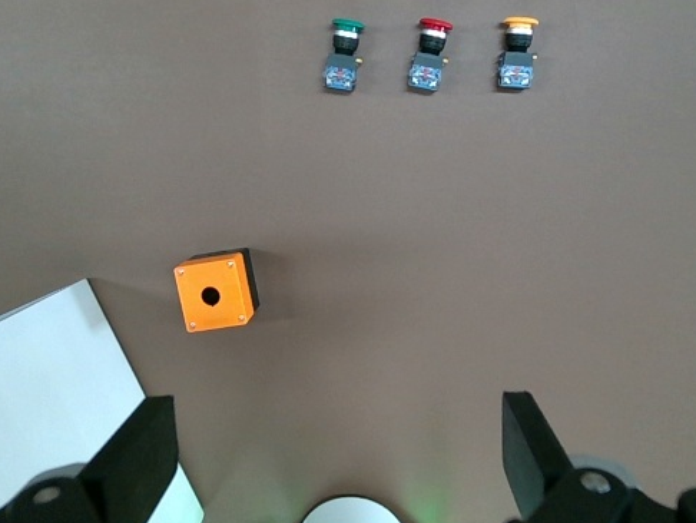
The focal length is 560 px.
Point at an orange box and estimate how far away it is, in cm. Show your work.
Location: (218, 293)
Edge pixels: (180, 297), (254, 284)
Span in pixels = √((254 - 180)² + (297 - 284)²) = 75 px
Actual span ≈ 8.4 cm
Distance = focal length · actual span / span in pixels = 560 · 8.4 / 75 = 62.7 cm
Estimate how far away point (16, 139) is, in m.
0.672
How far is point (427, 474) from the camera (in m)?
0.713
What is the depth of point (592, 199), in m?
0.658
